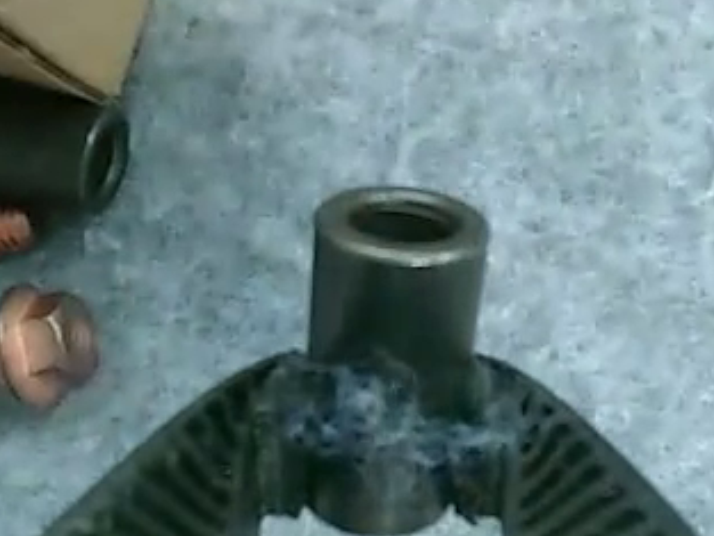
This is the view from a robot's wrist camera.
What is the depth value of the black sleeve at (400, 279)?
10.4 cm from the camera.
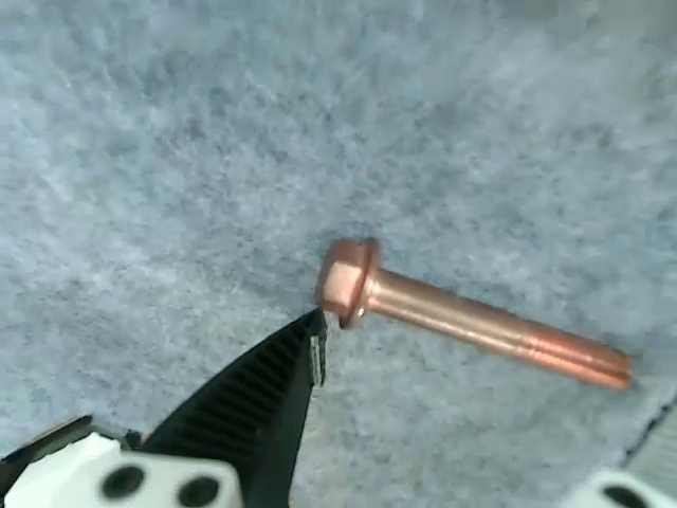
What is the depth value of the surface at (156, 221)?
11.3 cm from the camera.
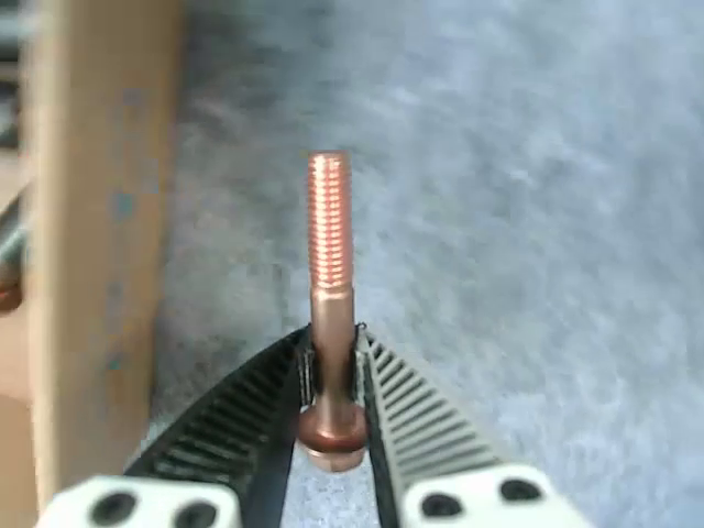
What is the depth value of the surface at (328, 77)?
12.7 cm from the camera.
